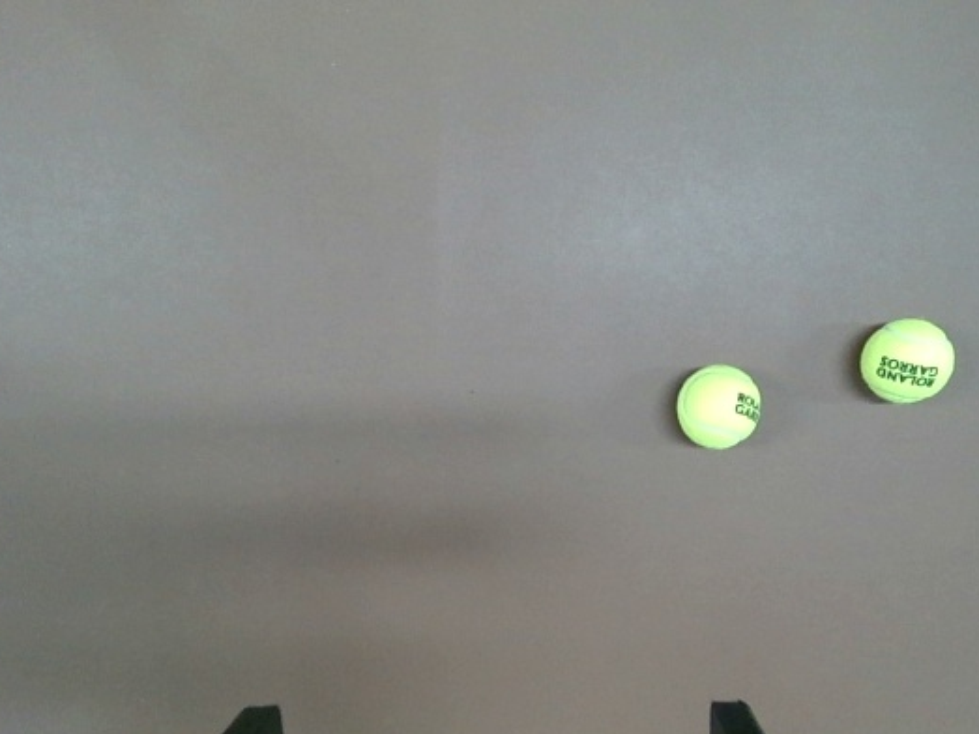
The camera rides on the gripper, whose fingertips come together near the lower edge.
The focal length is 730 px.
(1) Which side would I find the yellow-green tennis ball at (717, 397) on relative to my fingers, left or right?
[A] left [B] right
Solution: B
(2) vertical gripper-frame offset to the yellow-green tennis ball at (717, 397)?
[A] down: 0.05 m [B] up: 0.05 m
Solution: B
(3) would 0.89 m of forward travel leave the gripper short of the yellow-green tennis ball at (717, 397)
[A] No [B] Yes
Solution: A
